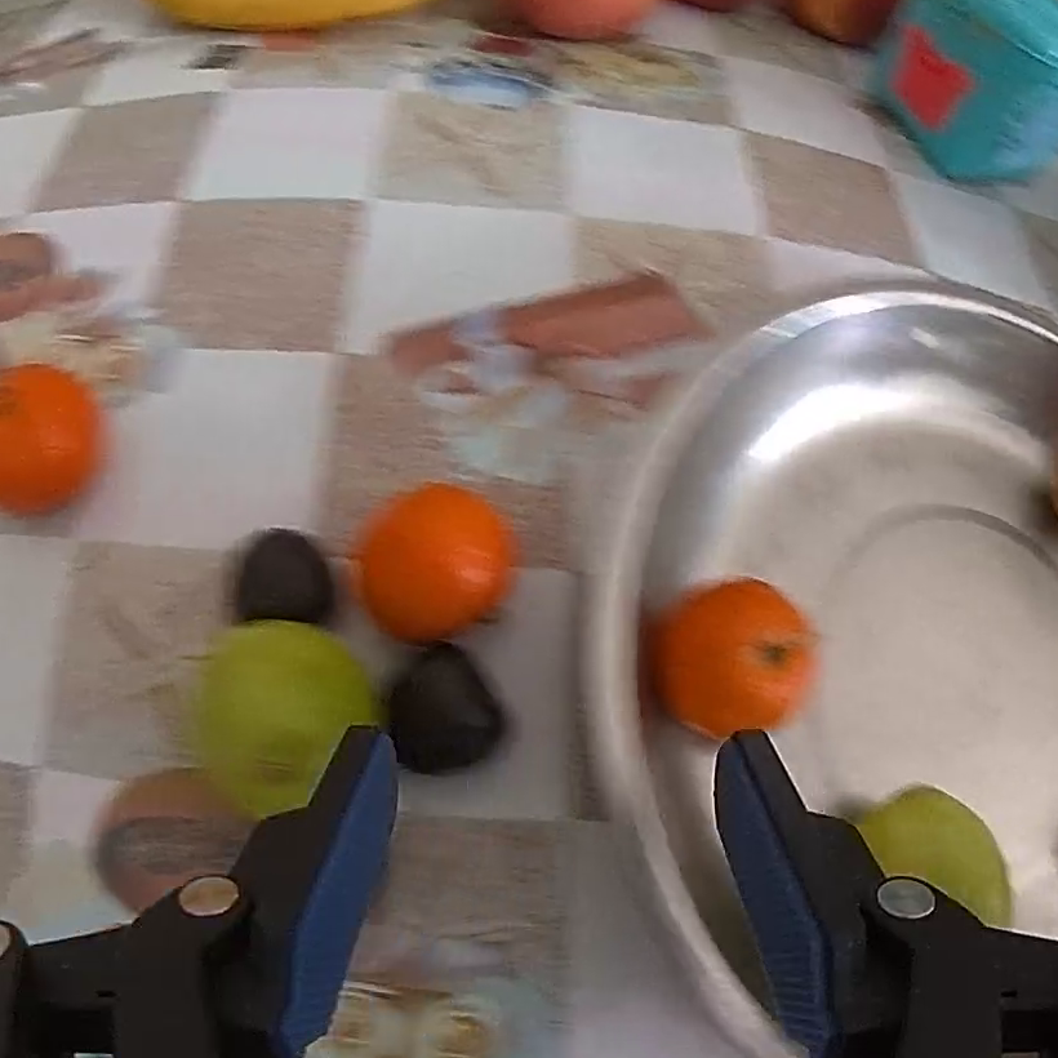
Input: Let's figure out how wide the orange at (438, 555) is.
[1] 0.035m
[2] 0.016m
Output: 1
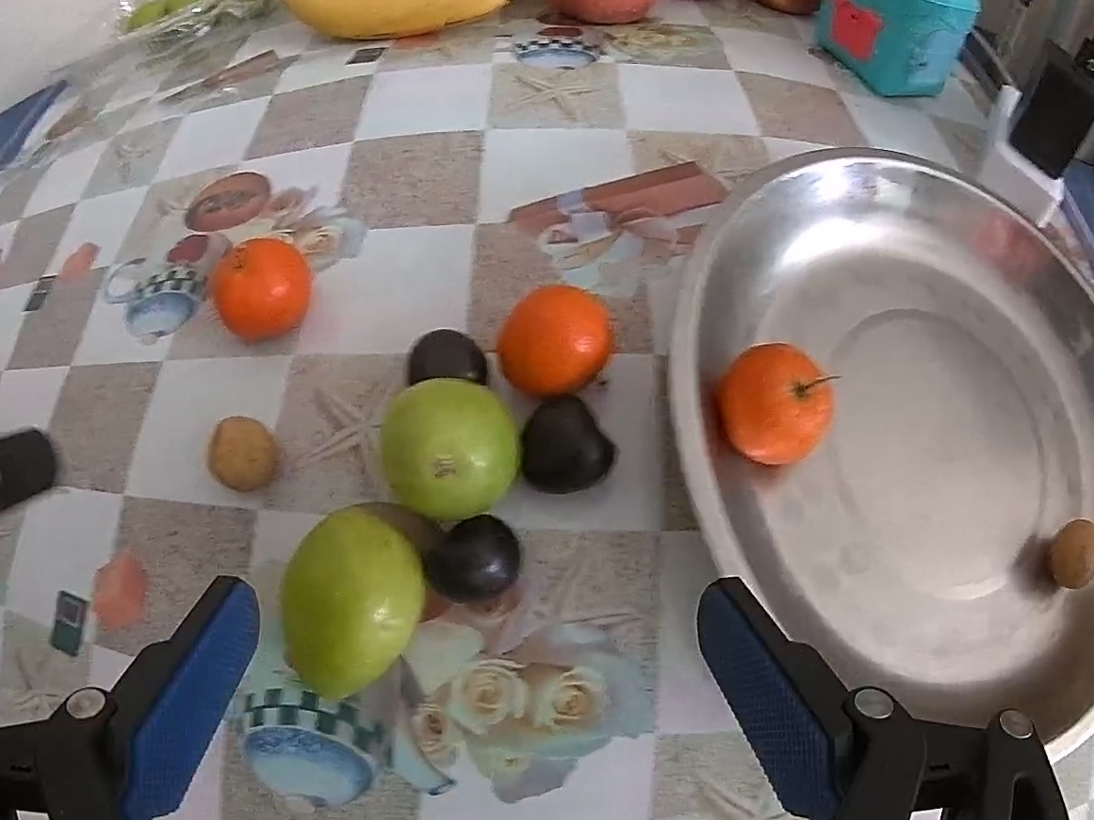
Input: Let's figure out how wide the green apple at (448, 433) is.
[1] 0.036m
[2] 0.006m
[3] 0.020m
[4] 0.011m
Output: 1
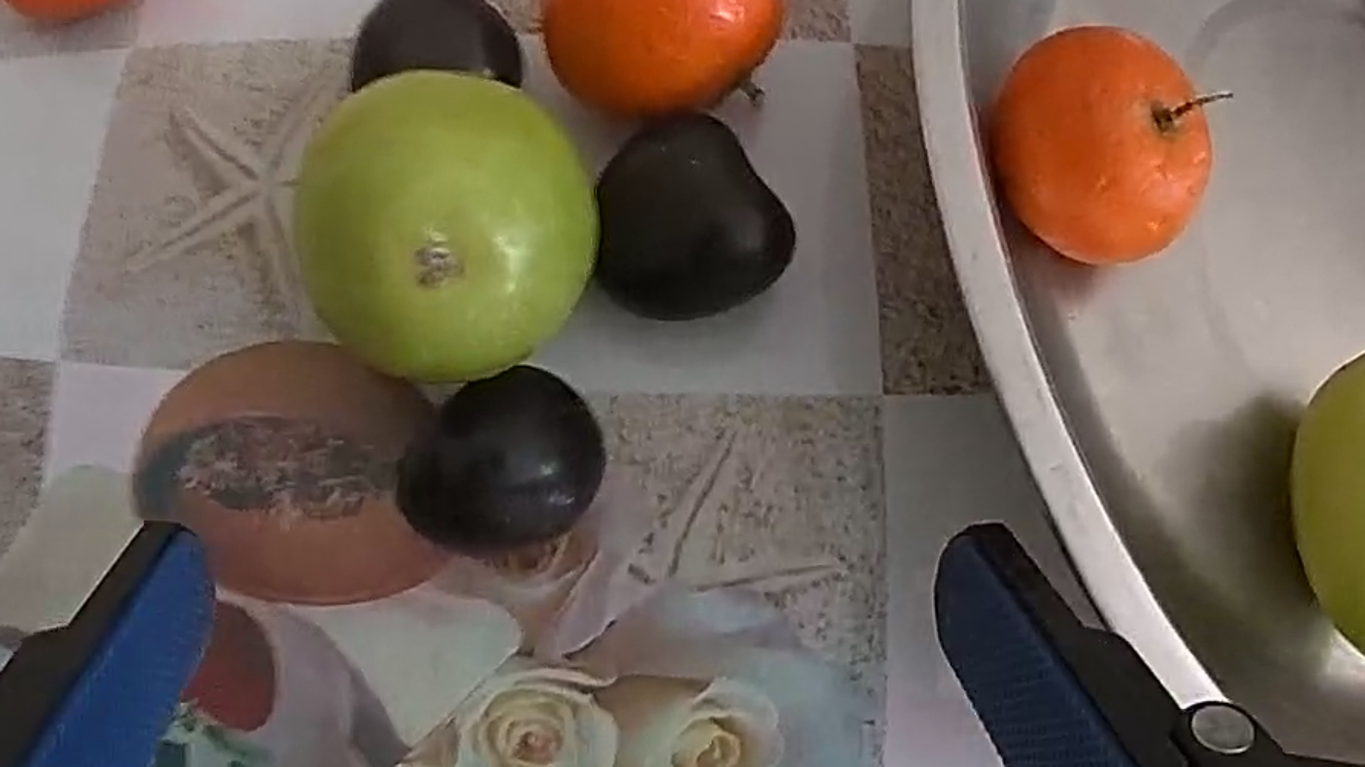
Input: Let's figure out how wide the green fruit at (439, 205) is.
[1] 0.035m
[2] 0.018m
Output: 1
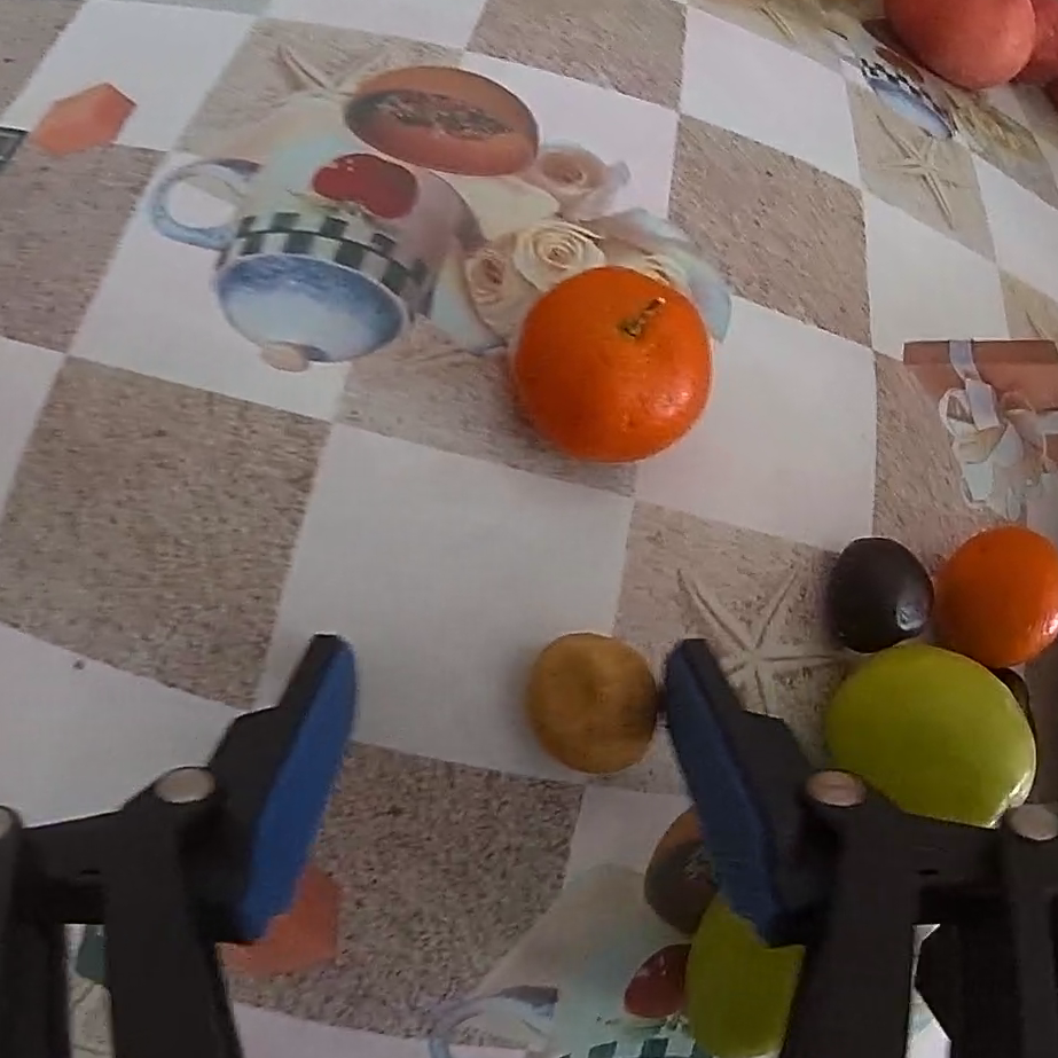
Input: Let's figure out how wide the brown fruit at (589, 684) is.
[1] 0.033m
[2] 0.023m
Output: 2
